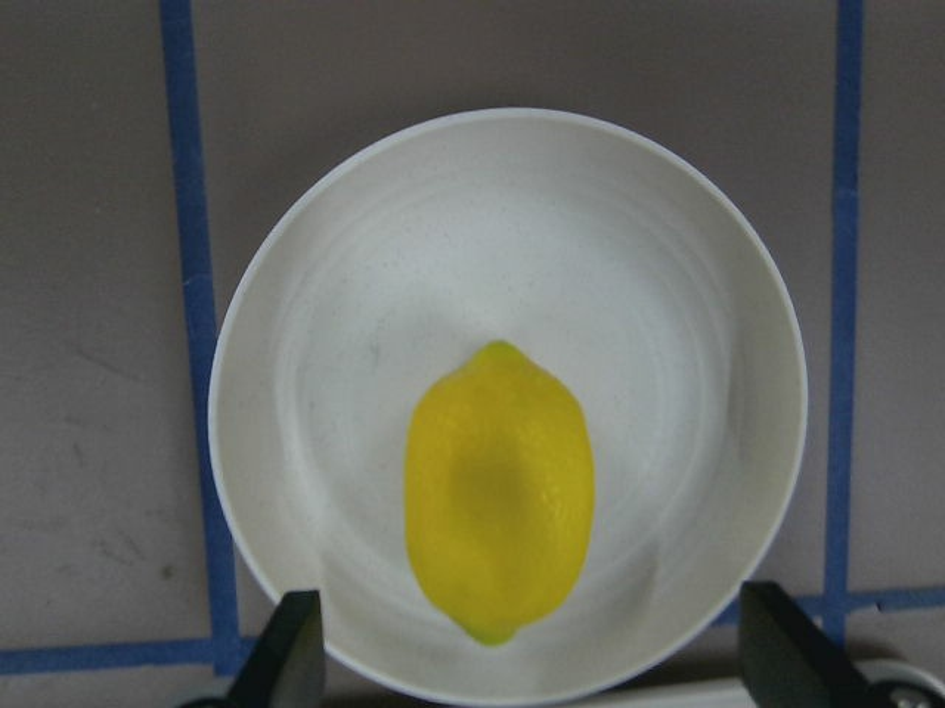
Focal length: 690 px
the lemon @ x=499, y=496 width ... 5.6 cm
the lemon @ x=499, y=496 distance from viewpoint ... 18.9 cm
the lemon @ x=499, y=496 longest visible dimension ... 9.6 cm
